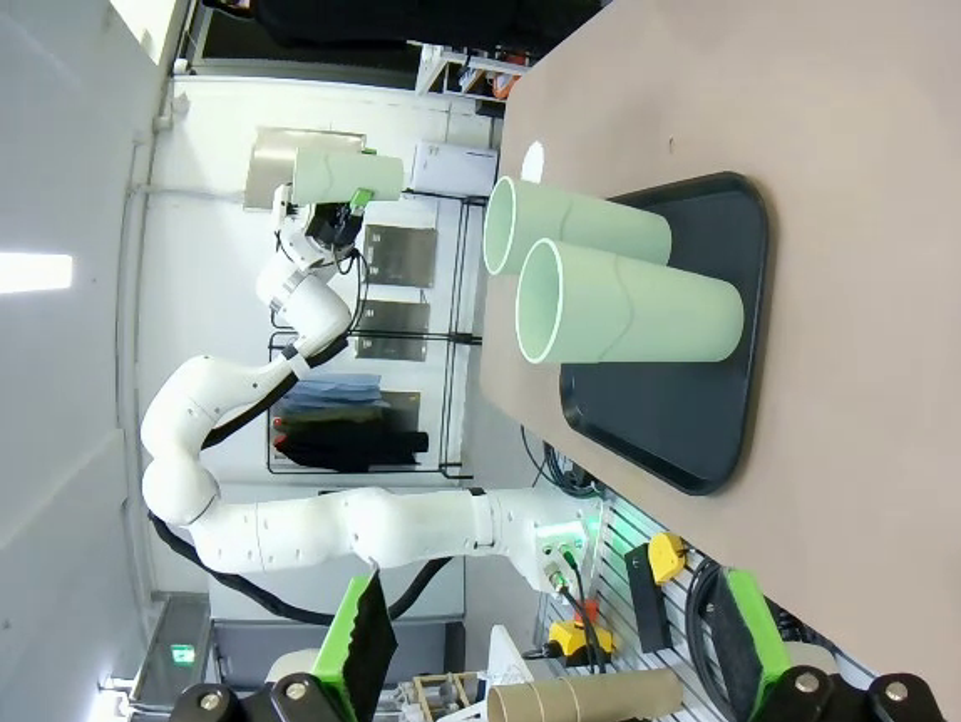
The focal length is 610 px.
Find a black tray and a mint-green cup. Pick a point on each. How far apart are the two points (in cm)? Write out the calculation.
Black tray: at (672, 417), depth ≈ 53.6 cm
Mint-green cup: at (593, 305), depth ≈ 38.6 cm
Difference in the image plane ≈ 11.0 cm
Depth difference = 53.6 - 38.6 = 15.0 cm
Distance = √(difference in the image plane² + depth difference²) = √(11.0² + 15.0²) = 18.6 cm
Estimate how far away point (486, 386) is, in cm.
108.4
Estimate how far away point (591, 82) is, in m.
0.696
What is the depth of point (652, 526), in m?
0.826
